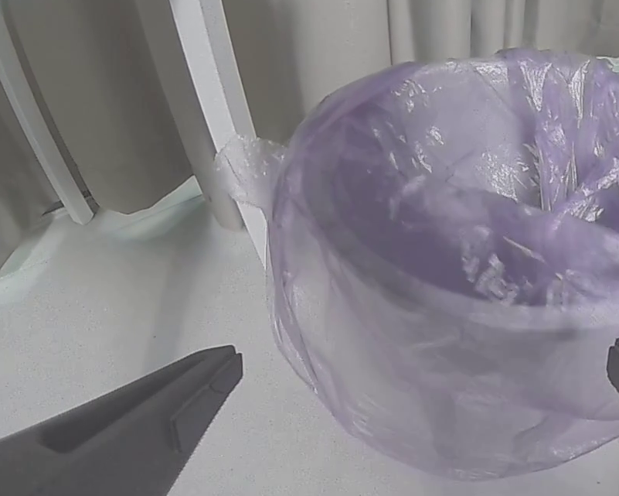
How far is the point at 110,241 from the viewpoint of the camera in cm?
56.9

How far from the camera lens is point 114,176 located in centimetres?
51.8

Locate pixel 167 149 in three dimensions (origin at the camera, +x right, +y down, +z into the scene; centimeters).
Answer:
(-19.4, -12.3, 53.1)

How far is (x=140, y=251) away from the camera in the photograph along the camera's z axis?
0.55 m

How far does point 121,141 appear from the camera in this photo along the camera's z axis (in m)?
0.49

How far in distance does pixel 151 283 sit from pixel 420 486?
0.37 metres

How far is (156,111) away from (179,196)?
0.14 m

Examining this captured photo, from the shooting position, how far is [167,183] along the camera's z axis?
55.7cm

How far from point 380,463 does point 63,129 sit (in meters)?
0.51

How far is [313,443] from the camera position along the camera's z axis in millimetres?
347

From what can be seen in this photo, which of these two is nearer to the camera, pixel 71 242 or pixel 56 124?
pixel 56 124

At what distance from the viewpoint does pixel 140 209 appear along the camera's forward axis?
0.56 meters

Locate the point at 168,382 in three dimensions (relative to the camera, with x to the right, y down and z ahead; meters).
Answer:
(-0.030, 0.028, 0.086)

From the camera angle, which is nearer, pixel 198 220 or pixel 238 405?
pixel 238 405

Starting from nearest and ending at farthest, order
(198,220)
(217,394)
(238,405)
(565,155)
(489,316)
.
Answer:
(217,394) → (489,316) → (565,155) → (238,405) → (198,220)

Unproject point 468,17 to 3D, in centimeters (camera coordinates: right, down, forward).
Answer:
(19.9, -29.7, 43.5)

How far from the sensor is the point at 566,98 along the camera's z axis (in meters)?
0.23

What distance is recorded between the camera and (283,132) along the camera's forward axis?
535mm

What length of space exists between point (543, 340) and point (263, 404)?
0.30m

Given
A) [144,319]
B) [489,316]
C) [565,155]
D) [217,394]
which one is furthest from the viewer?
[144,319]

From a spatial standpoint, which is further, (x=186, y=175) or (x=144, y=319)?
(x=186, y=175)

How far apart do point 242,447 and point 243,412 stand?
1.32 inches

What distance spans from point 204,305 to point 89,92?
279 mm
